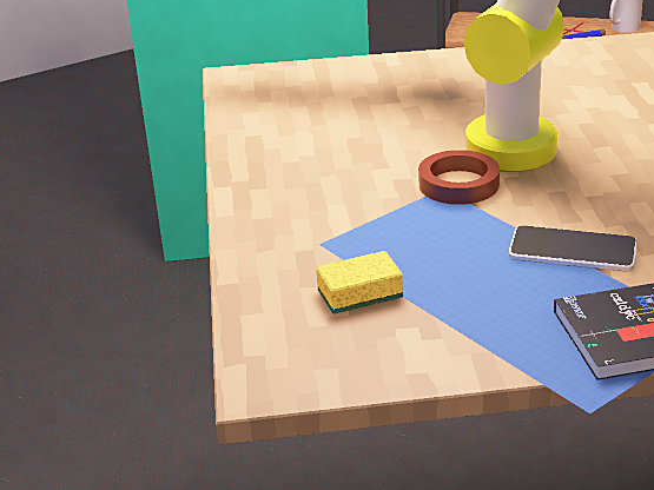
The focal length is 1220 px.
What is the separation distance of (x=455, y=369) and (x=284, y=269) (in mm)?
281

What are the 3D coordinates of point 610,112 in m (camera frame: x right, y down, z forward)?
(0.418, -0.195, 1.773)

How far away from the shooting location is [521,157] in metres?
1.615

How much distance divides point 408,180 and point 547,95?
0.337 metres

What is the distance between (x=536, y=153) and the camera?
5.311 feet

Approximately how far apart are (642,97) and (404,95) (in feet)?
1.180

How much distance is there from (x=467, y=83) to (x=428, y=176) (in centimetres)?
35.5

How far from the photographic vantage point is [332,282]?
4.474 feet

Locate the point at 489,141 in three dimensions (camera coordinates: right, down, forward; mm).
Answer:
(219, -139, 1634)

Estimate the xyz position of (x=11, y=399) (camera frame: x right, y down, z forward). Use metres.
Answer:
(-0.714, 0.351, 2.795)

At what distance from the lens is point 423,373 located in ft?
4.150

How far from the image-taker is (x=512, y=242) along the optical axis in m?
1.464

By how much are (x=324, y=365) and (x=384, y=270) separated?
151 millimetres

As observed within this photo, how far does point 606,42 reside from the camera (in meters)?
1.998

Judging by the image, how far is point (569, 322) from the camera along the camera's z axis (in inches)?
51.11

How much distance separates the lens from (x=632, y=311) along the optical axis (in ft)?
4.293

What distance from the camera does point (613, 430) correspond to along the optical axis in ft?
8.468
